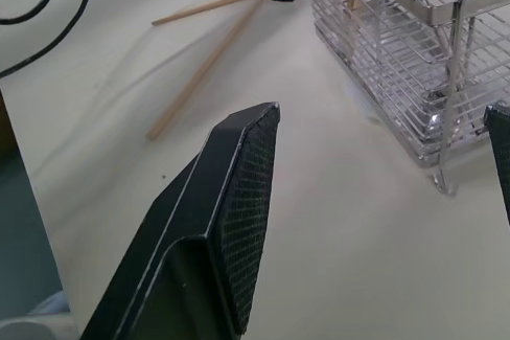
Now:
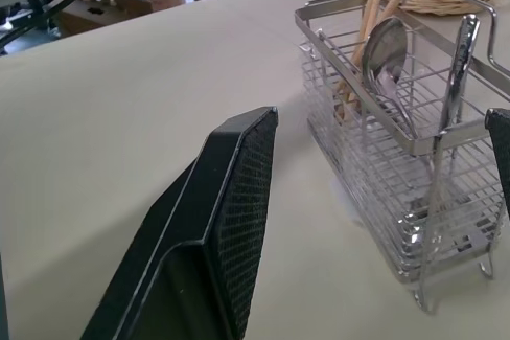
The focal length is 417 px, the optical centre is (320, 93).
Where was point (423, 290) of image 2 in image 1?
[443, 173]
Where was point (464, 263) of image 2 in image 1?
[482, 146]
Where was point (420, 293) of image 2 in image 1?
[440, 177]
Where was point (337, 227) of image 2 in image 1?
[353, 124]
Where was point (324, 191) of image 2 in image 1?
[338, 93]
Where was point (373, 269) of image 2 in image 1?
[392, 159]
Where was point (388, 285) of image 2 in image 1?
[408, 172]
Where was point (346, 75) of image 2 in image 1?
out of view
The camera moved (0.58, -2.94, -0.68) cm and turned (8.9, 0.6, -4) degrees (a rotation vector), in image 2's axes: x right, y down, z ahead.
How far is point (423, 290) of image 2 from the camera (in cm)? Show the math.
Same point in image 1: (443, 173)
Lens distortion: small
With the camera's turn undone = (443, 173) rotated by (-8.9, -0.6, 4) degrees = (435, 251)
Shift in y = 251 - 290 = -39 px
Pixels from centre = 251 - 93 = 158 px
Depth = (focal length * move down - pixels from centre * move ahead) / shift = (417 * (-2.94) - 158 * (-0.68)) / (-39) = (-1225.98 - (-107.44)) / (-39) = -1118.54 / (-39) = 28.7 cm
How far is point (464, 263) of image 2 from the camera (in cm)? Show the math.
Same point in image 1: (482, 146)
Lens distortion: small
With the camera's turn undone = (482, 146) rotated by (-8.9, -0.6, 4) degrees = (476, 225)
Shift in y = 225 - 263 = -38 px
Pixels from centre = 225 - 93 = 132 px
Depth = (focal length * move down - pixels from centre * move ahead) / shift = (417 * (-2.94) - 132 * (-0.68)) / (-38) = (-1225.98 - (-89.76)) / (-38) = -1136.22 / (-38) = 29.9 cm
